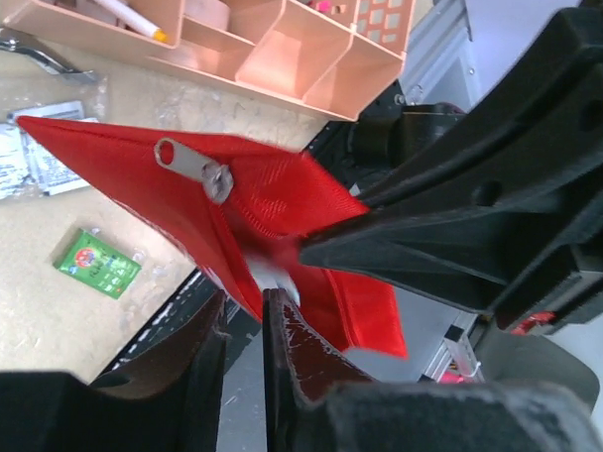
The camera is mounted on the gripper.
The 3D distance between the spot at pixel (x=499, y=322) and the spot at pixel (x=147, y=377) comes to 0.14 metres.
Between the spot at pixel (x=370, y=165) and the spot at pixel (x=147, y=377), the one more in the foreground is the spot at pixel (x=147, y=377).
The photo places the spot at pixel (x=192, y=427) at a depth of 0.07 metres.
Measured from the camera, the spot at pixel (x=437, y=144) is 0.15 metres away.
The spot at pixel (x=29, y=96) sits 0.28 metres from the camera.
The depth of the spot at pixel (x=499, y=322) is 0.17 metres.
